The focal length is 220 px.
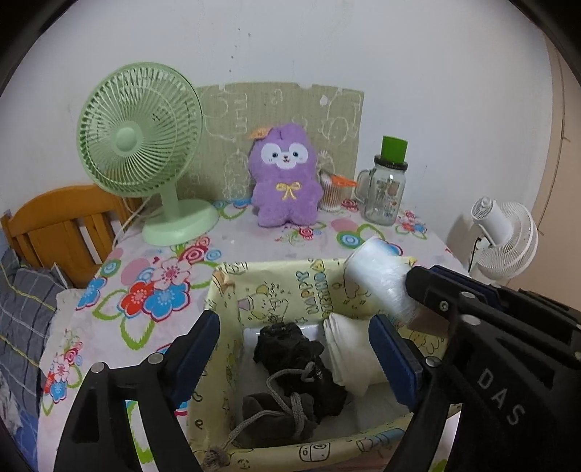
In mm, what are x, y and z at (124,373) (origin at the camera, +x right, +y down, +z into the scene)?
(-63, 45, 57)

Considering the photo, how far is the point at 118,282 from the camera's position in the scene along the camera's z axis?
0.28 meters

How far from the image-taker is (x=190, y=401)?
0.09 m

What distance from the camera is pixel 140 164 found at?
243 mm

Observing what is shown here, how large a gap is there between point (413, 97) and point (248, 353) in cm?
63.6

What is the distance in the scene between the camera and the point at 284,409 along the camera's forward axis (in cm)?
12.7

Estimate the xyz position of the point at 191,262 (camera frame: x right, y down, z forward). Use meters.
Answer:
(-0.164, 0.014, 0.337)

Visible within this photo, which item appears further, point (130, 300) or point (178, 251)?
point (178, 251)

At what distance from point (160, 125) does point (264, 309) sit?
27.0 centimetres

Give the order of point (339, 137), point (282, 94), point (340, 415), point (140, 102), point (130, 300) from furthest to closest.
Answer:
point (339, 137)
point (282, 94)
point (130, 300)
point (140, 102)
point (340, 415)

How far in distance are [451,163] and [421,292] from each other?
65.4 cm

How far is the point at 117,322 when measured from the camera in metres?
0.23

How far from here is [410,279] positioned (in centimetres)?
11.8

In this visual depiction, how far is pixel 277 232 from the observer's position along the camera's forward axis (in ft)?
1.36

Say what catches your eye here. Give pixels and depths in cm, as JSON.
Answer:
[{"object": "green desk fan", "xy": [142, 145], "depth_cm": 22.6}, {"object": "grey drawstring pouch", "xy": [276, 418], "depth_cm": 11.9}, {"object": "cotton-swab holder", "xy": [332, 192], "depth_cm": 46.2}, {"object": "rolled white cloth", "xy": [352, 356], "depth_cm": 16.6}, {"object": "yellow printed fabric box", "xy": [291, 291], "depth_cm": 20.2}, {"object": "green printed board", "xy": [283, 120], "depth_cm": 43.0}]

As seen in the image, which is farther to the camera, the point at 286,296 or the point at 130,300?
the point at 130,300

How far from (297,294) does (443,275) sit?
13.0cm

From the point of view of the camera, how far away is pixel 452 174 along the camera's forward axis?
0.54 m
